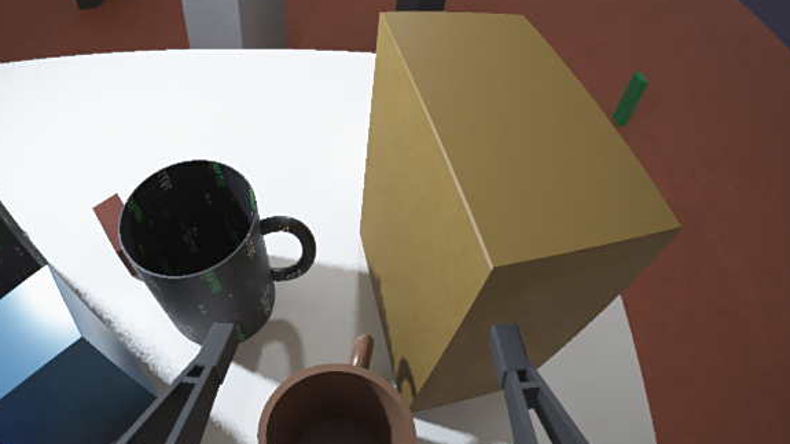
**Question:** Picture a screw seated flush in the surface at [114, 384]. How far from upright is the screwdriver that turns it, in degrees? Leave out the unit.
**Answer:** 90

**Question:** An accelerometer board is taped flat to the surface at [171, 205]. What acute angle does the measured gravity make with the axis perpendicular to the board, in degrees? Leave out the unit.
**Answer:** 90

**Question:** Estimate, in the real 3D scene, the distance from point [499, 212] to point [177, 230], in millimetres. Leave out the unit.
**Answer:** 249

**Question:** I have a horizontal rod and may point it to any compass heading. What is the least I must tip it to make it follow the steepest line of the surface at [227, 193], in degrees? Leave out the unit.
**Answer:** 90

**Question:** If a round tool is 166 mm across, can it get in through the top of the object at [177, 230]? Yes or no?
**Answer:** No.

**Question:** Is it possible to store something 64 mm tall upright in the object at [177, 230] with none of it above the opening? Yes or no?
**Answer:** Yes.

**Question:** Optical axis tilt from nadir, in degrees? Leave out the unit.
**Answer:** 37

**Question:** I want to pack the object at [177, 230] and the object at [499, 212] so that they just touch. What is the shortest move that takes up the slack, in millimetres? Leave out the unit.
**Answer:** 40

